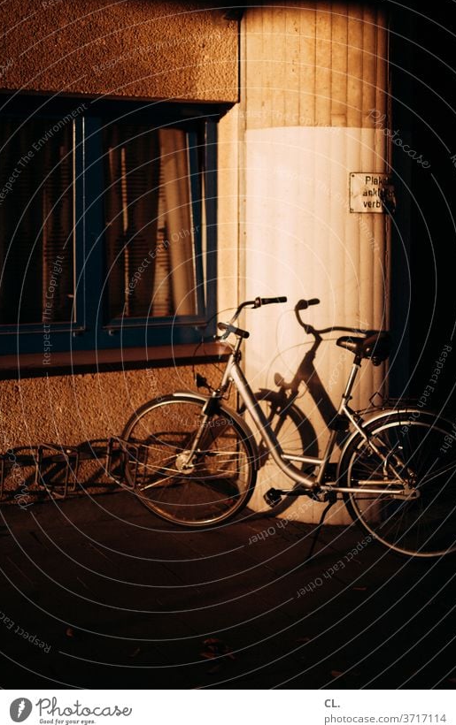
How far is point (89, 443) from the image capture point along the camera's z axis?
7128mm

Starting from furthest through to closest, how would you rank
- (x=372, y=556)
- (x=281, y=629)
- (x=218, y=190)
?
(x=218, y=190) → (x=372, y=556) → (x=281, y=629)

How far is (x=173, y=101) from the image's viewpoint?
7.13m

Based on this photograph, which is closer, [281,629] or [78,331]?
[281,629]

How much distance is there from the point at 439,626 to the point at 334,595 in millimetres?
627

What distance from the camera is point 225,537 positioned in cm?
659

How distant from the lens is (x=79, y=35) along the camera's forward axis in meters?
6.72

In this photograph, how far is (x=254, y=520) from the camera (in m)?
6.90

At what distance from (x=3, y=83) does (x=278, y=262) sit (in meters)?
2.04

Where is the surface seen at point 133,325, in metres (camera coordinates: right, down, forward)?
(-0.66, -0.25, 7.37)

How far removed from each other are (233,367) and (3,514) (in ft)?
5.72

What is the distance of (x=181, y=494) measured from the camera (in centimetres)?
723

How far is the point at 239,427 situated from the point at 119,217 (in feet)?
5.65

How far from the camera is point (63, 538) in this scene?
6.50 meters

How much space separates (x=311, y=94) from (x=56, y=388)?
2.50 meters

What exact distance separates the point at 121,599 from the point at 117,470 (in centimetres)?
178

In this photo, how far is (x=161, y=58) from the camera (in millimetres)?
7003

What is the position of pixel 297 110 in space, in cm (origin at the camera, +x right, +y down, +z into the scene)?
(44, -158, 665)

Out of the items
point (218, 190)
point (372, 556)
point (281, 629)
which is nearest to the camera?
point (281, 629)

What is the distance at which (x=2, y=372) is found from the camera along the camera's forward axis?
6801mm

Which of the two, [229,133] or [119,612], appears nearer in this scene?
[119,612]

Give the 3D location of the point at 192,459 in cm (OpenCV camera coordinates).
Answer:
(-23, 62, 682)
